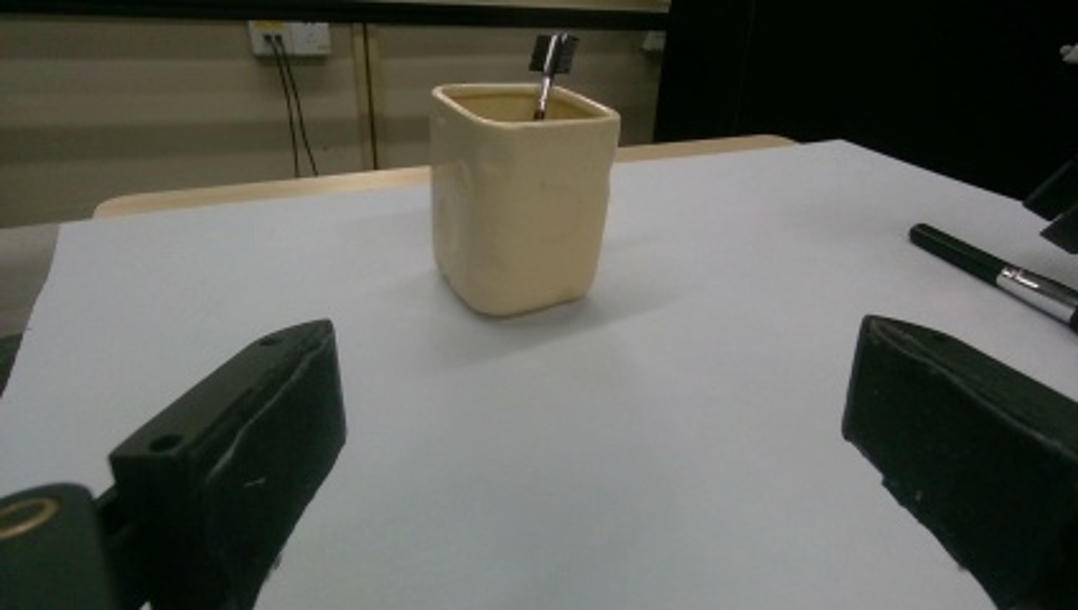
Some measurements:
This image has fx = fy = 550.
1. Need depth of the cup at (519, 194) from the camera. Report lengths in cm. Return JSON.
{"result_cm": 26.3}
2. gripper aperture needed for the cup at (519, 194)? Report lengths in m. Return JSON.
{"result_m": 0.094}
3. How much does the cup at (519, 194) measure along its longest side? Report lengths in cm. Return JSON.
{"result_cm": 13.3}
